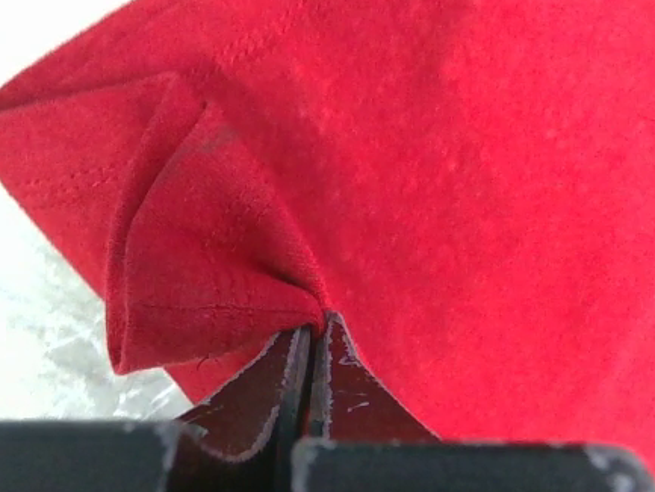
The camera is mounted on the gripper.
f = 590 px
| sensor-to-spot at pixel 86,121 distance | 6.2 in |
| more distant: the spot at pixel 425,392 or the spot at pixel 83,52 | the spot at pixel 425,392 |
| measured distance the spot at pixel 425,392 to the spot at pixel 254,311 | 4.7 in |
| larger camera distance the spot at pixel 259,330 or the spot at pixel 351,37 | the spot at pixel 351,37 |
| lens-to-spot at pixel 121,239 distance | 5.8 in |
